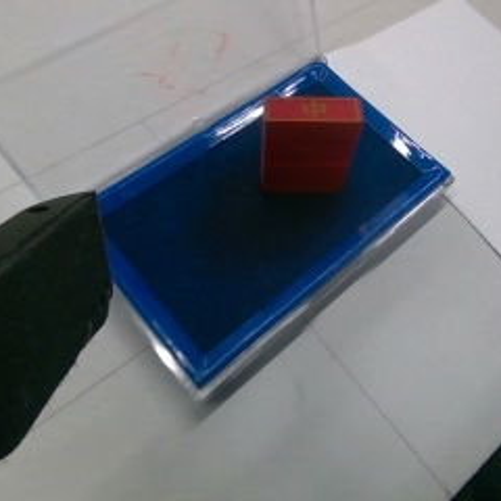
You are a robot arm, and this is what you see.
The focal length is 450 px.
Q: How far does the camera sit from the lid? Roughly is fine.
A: roughly 17 cm
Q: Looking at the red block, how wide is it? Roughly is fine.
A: roughly 3 cm
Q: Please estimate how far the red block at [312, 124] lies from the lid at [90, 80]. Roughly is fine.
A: roughly 9 cm
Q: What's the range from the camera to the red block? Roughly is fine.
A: roughly 15 cm
